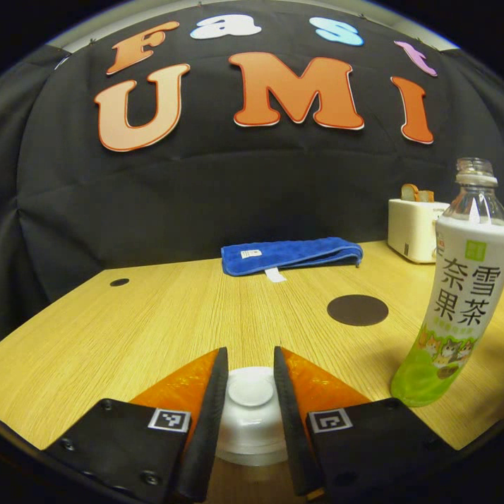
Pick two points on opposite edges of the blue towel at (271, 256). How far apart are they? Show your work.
Actual size ≈ 34.2 cm
Endpoints: (222, 261), (361, 248)
Apparent size = √((361 - 222)² + (261 - 248)²) = 140 px
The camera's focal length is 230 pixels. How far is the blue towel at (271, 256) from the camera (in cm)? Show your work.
Distance from the camera = focal length × actual size / apparent size = 230 × 34.2 / 140 = 56.2 cm
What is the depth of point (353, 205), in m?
0.557
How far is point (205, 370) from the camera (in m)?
0.114
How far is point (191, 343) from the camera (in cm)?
27.2
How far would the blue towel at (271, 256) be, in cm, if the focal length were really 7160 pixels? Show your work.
Distance from the camera = focal length × actual size / apparent size = 7160 × 34.2 / 140 = 1749.1 cm
